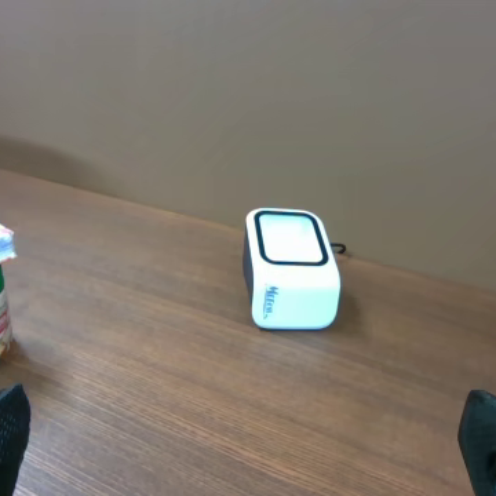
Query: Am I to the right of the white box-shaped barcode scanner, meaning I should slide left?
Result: no
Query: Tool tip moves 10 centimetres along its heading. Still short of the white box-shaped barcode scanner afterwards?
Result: yes
